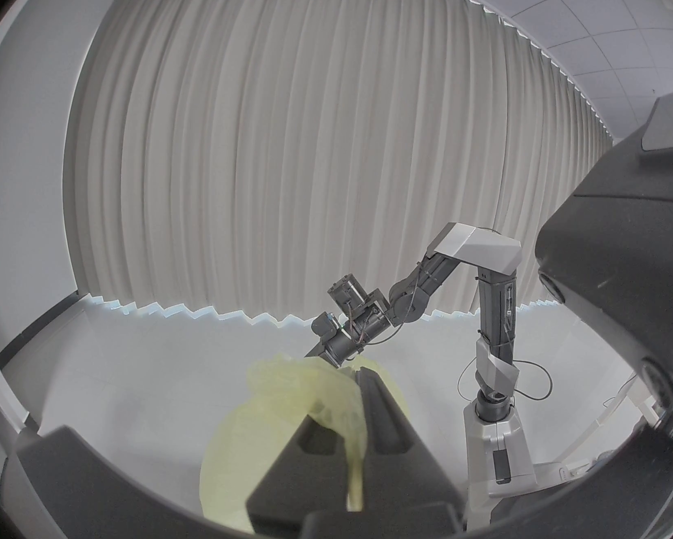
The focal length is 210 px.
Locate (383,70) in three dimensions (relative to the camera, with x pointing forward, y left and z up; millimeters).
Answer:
(951, -263, 1205)

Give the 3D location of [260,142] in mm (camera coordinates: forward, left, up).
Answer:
(1051, 442, 715)

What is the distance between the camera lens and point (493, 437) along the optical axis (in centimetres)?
34.0

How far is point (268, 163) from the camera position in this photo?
1.109m

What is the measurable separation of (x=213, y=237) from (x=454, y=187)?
5.229ft

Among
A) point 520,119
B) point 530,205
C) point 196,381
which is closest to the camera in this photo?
point 196,381

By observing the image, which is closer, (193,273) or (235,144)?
(235,144)

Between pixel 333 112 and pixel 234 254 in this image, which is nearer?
pixel 333 112

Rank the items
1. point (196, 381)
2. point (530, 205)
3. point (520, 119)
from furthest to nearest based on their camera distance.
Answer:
point (530, 205), point (520, 119), point (196, 381)

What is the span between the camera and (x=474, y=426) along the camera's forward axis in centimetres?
38.7

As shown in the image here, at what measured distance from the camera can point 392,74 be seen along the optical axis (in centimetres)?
96.1

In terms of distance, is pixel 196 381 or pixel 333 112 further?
pixel 333 112

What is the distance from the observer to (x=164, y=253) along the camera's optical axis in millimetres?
1183

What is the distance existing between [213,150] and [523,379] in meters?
2.295

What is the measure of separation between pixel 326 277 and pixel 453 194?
1038mm

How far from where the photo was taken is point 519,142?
3.585 feet

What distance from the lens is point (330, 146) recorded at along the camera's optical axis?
111.0 centimetres

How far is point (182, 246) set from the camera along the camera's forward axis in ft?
3.859

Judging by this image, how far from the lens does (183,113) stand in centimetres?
89.2

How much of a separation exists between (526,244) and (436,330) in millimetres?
1117

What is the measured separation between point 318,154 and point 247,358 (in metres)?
1.212

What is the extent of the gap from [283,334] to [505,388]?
1.214 meters

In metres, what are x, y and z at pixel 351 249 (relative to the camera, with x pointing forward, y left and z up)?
(1.355, -0.096, 0.129)
